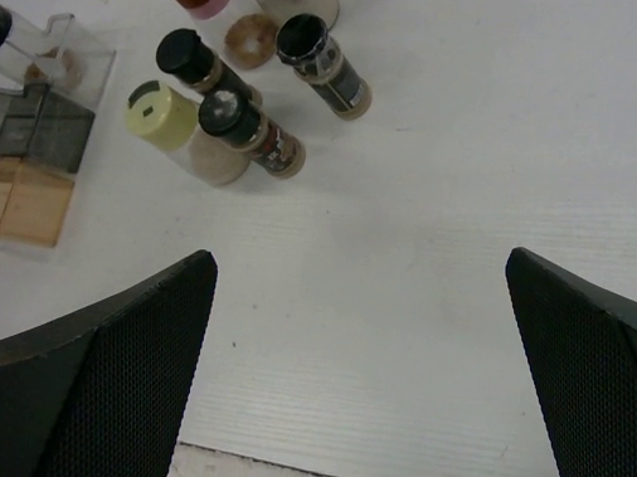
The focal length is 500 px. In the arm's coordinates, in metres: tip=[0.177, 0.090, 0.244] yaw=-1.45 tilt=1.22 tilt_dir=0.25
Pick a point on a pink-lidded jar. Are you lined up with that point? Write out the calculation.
Pink-lidded jar: pixel (234, 25)
Spot straight below the gripper: (472, 312)
Gap right in the picture ≈ -0.184 m
Gap up in the picture ≈ 0.249 m
Picture right, in the arm's axes = (cos(yaw), sin(yaw)) = (cos(-1.45), sin(-1.45)) = (0.121, -0.993)
Picture up, in the arm's axes = (-sin(yaw), cos(yaw)) = (0.993, 0.121)
Move = gap right × picture right + gap up × picture up = -0.184 × (0.121, -0.993) + 0.249 × (0.993, 0.121) = (0.225, 0.213) m
Target = tip + move = (0.177, 0.090) + (0.225, 0.213) = (0.402, 0.303) m
Length of the move = √(0.225² + 0.213²) = 0.310 m
Lined up (within 0.02 m)? 0.310 ≥ 0.02, so no
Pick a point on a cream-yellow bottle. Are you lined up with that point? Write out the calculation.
Cream-yellow bottle: pixel (161, 117)
Spot straight below the gripper: (472, 312)
Gap right in the picture ≈ -0.203 m
Gap up in the picture ≈ 0.137 m
Picture right, in the arm's axes = (cos(yaw), sin(yaw)) = (cos(-1.45), sin(-1.45)) = (0.121, -0.993)
Picture up, in the arm's axes = (-sin(yaw), cos(yaw)) = (0.993, 0.121)
Move = gap right × picture right + gap up × picture up = -0.203 × (0.121, -0.993) + 0.137 × (0.993, 0.121) = (0.111, 0.218) m
Target = tip + move = (0.177, 0.090) + (0.111, 0.218) = (0.288, 0.308) m
Length of the move = √(0.111² + 0.218²) = 0.245 m
Lined up (within 0.02 m)? 0.245 ≥ 0.02, so no
